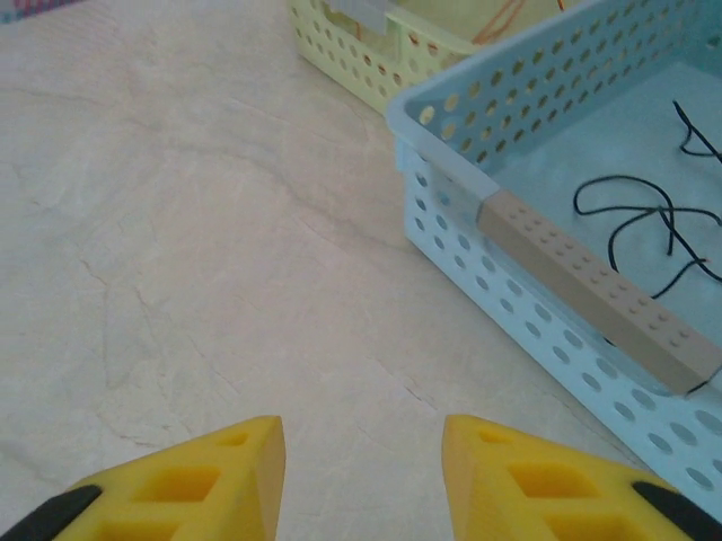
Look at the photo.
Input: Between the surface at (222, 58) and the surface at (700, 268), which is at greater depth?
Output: the surface at (222, 58)
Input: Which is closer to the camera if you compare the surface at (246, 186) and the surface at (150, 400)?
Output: the surface at (150, 400)
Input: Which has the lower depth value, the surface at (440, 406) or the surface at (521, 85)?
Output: the surface at (440, 406)
